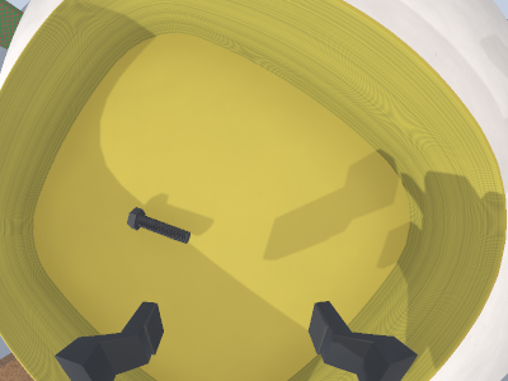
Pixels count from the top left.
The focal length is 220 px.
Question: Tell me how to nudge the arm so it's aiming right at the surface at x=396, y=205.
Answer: Right: 107 mm, then up: 51 mm

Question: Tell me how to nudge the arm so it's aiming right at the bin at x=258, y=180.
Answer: Right: 13 mm, then up: 61 mm

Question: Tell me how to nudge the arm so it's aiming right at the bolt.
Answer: Left: 48 mm, then up: 36 mm

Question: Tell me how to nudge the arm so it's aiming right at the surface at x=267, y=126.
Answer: Right: 19 mm, then up: 95 mm

